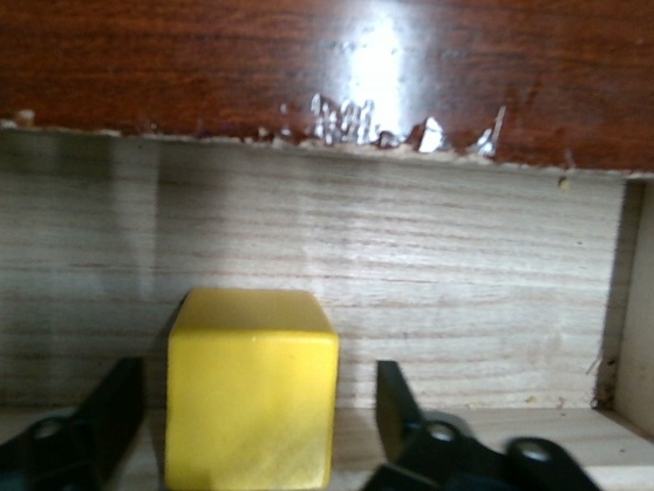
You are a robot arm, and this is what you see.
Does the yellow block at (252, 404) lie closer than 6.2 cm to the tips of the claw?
Yes
